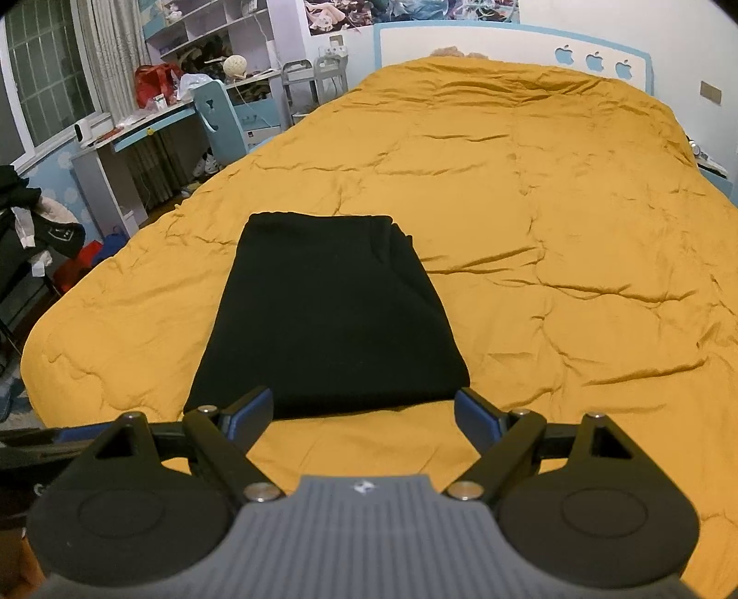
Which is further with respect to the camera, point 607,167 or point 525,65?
point 525,65

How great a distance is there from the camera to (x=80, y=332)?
0.398 metres

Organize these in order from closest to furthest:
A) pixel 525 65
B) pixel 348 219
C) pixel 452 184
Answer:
pixel 348 219, pixel 452 184, pixel 525 65

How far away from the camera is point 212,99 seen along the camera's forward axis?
3.499ft

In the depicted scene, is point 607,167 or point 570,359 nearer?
point 570,359

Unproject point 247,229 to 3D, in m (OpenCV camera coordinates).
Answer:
(-0.205, -0.139, 0.551)

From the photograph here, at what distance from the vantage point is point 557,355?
0.346 metres

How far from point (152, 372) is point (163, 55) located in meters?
2.954

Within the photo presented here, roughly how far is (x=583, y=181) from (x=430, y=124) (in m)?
0.592

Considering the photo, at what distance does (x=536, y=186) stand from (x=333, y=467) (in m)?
0.665

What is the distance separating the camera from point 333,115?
1179 millimetres

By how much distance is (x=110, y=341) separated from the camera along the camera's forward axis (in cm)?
38.2

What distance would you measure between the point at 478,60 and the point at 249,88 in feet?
4.406

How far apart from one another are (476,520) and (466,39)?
6.680 feet

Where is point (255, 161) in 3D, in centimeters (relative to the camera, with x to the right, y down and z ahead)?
(-31.4, -41.7, 86.7)

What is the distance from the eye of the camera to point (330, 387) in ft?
1.015

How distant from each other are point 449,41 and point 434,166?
52.03 inches

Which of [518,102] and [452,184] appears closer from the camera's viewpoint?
[452,184]

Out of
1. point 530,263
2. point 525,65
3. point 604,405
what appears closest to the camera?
point 604,405

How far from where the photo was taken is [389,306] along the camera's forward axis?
1.201ft

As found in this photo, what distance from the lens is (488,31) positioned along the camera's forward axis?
128.9cm

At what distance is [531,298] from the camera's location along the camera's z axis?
0.416 meters

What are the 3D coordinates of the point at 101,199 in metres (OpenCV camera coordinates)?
(-1.719, -0.729, 1.666)
